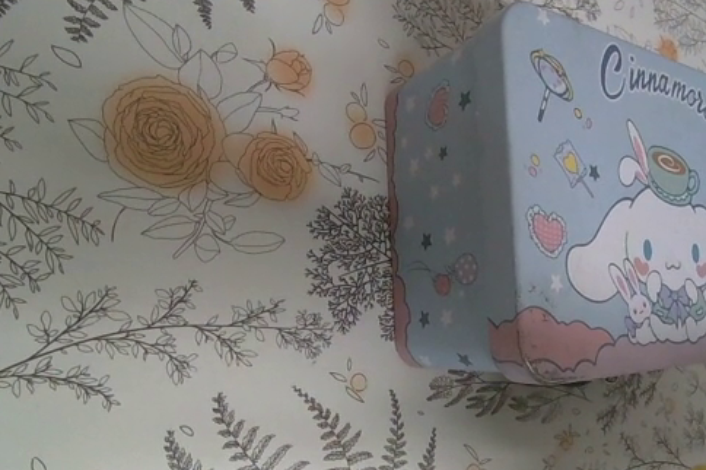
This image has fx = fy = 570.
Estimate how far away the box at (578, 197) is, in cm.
20.2
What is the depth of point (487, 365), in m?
0.19
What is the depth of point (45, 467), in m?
0.17
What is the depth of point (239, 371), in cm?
20.2
